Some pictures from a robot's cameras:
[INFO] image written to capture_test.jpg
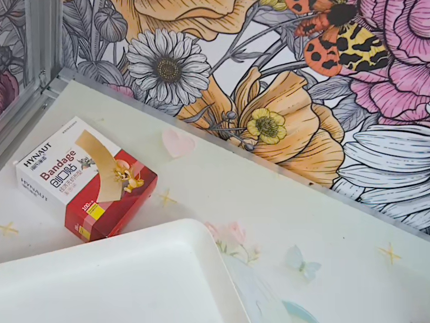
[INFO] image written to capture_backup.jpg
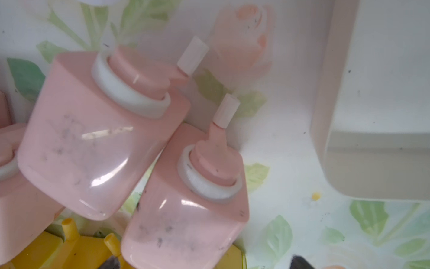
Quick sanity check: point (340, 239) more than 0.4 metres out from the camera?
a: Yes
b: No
b
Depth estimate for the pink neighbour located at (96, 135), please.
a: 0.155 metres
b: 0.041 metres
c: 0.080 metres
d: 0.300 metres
c
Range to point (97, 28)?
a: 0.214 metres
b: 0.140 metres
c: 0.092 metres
b
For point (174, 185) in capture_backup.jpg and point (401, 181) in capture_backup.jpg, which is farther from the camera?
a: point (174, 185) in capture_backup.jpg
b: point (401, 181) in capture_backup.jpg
b
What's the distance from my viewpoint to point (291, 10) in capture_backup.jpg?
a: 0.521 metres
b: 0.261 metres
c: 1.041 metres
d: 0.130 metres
d
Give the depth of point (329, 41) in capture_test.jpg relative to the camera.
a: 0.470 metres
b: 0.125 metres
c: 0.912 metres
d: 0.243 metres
a
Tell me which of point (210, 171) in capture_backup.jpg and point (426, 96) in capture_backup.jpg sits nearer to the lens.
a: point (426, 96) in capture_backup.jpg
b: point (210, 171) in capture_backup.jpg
b
